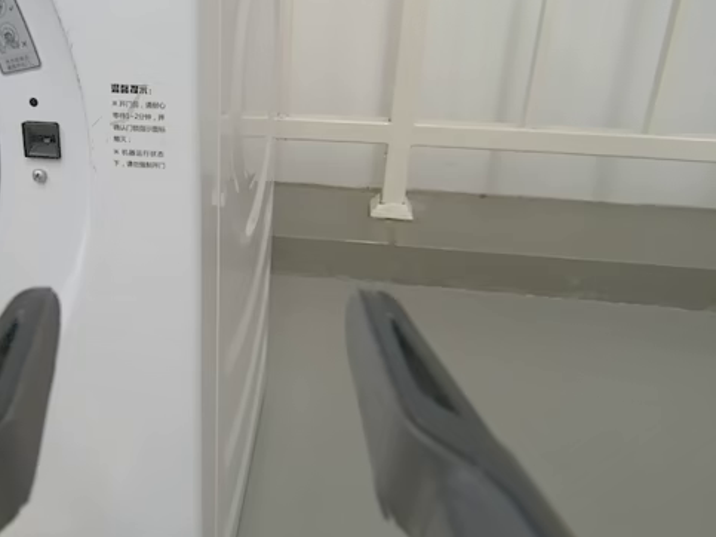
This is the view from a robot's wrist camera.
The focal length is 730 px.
Operator: What's the z-distance of the point at column 174, row 352 from the camera?
Robot: 17.1 inches
Operator: If I'm looking through this camera, how far away is the point at column 690, row 18?
Robot: 52.9 inches
Operator: Distance between the point at column 180, row 472 and the point at column 556, row 135 please
Robot: 41.5 inches
Operator: What's the straight distance from the point at column 52, row 279 over to the point at column 690, row 18?
Robot: 48.9 inches
Operator: Determine whether the point at column 52, row 279 or the point at column 556, row 135 is closer to the camera.
Robot: the point at column 52, row 279
Operator: Using depth, how far is the point at column 183, row 527 from the point at column 174, row 352?
Robot: 5.7 inches
